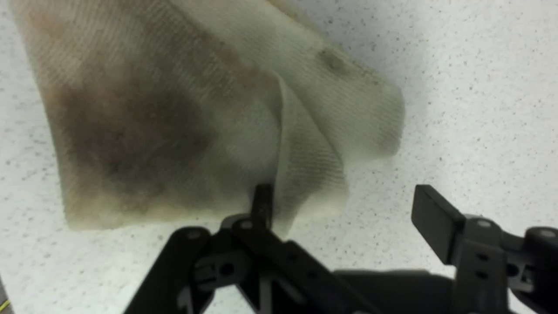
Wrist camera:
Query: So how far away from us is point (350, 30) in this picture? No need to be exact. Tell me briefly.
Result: Approximately 0.18 meters.
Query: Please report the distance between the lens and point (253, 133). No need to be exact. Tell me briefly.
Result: Estimated at 0.16 meters.
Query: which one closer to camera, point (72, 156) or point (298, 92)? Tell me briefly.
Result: Point (72, 156).
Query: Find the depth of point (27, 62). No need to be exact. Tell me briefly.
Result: It's 0.13 meters away.
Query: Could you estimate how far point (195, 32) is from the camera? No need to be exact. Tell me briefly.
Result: It's roughly 0.14 meters from the lens.
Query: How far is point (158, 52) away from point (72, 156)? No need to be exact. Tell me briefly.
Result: ~0.06 meters
